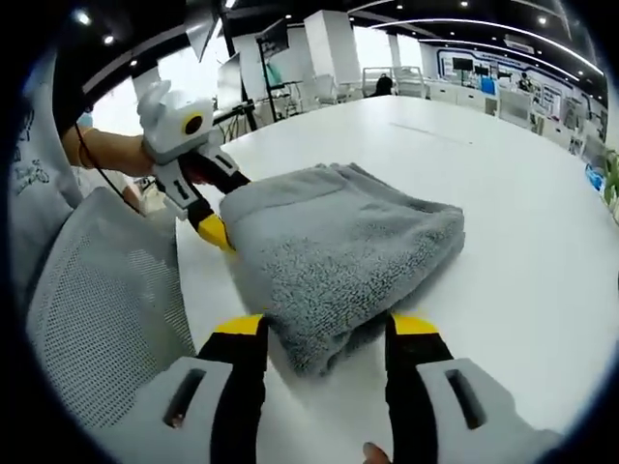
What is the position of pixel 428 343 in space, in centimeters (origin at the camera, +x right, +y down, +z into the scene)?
(4.7, 5.1, 6.9)

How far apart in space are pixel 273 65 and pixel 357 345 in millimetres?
2158

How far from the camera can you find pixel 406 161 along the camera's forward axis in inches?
12.33

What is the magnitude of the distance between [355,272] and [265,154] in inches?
16.69

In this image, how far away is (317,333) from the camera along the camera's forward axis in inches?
3.78

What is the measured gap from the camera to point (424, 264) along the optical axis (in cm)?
12.0

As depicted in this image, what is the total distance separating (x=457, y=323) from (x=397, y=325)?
8.1cm

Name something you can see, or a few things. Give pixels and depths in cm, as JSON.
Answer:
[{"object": "towel", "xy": [338, 251], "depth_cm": 13.8}]

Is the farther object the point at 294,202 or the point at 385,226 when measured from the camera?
the point at 294,202

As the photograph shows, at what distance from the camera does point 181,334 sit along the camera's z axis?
0.147 metres

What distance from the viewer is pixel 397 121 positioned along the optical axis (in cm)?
51.8

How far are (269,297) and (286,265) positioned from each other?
0.025 metres

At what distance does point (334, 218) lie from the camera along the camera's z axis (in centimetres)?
17.2

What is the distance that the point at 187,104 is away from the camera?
136mm

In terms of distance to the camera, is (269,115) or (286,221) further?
(269,115)

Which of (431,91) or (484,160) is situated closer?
(484,160)

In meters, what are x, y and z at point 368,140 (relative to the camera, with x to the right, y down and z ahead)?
(0.107, -0.185, 0.411)

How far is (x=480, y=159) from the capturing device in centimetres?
29.1
